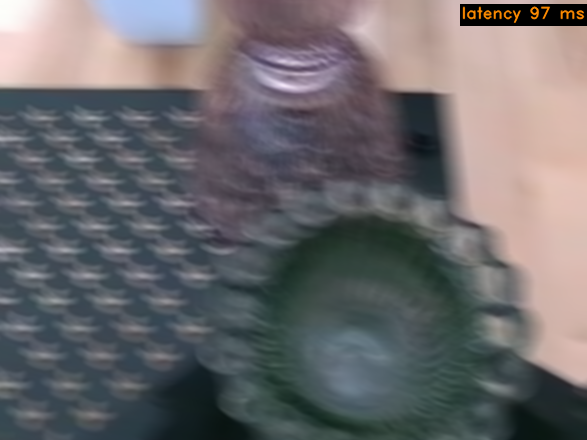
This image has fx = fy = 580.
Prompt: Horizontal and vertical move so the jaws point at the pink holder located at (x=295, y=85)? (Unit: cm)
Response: left: 1.2 cm, up: 4.6 cm

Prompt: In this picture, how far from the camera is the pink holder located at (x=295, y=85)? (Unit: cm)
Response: roughly 13.0 cm

